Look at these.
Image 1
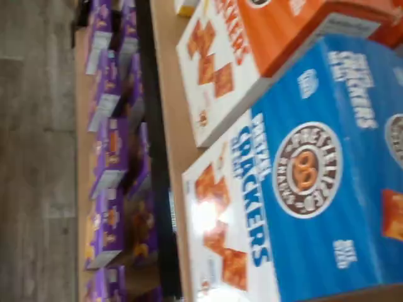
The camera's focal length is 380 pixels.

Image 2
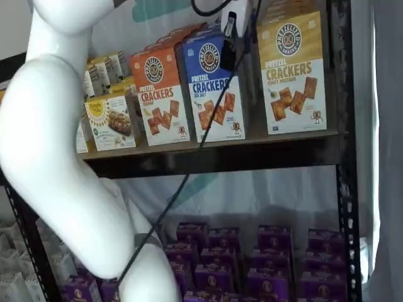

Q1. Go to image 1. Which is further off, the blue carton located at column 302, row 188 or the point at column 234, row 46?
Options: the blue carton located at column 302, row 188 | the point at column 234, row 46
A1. the point at column 234, row 46

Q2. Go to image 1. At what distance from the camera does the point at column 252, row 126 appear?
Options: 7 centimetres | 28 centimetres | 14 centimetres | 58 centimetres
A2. 28 centimetres

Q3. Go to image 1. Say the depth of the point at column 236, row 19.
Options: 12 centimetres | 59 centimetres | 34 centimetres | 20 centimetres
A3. 34 centimetres

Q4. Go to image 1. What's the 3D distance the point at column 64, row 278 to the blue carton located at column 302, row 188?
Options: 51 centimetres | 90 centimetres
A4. 90 centimetres

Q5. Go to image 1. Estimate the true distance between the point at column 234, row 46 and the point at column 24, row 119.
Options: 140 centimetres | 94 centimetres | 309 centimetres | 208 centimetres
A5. 94 centimetres

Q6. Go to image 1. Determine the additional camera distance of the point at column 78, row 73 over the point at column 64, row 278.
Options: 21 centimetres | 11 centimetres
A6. 21 centimetres

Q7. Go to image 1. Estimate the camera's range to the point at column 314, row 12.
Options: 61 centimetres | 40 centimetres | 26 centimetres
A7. 26 centimetres

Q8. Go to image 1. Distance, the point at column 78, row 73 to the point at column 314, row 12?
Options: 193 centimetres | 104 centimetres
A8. 104 centimetres

